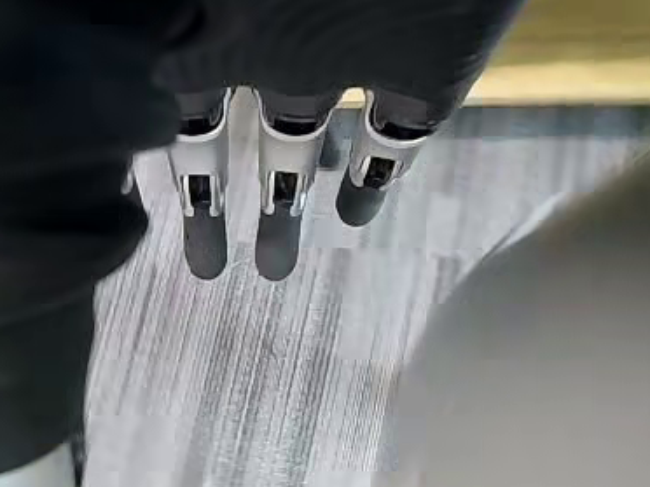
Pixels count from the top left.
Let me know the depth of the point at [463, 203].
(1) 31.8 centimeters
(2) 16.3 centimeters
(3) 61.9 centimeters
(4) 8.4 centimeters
(3) 61.9 centimeters

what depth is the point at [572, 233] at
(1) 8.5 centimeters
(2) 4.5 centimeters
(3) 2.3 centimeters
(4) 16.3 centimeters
(4) 16.3 centimeters

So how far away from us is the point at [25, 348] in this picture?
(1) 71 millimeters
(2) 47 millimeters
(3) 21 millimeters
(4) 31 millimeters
(2) 47 millimeters

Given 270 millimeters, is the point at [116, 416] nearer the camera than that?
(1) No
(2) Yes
(1) No

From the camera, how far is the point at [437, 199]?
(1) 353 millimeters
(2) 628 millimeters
(2) 628 millimeters

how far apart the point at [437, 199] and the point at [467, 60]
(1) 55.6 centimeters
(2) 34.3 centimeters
(1) 55.6 centimeters

